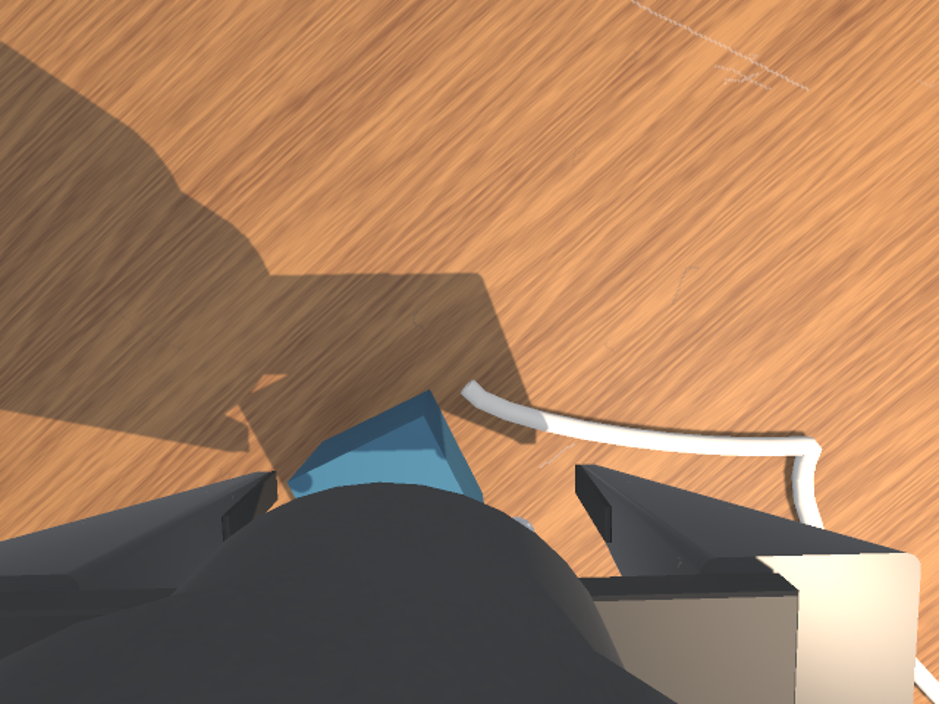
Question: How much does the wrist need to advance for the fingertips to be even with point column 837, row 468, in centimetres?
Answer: 2.4

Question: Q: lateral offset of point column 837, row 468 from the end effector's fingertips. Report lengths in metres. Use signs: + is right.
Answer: +0.135

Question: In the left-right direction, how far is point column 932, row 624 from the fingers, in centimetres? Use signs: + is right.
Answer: +17.2

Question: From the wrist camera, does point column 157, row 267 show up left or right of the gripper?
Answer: left

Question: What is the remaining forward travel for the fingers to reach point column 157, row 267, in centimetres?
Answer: 2.1

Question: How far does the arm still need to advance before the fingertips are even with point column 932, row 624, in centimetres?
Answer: 2.5

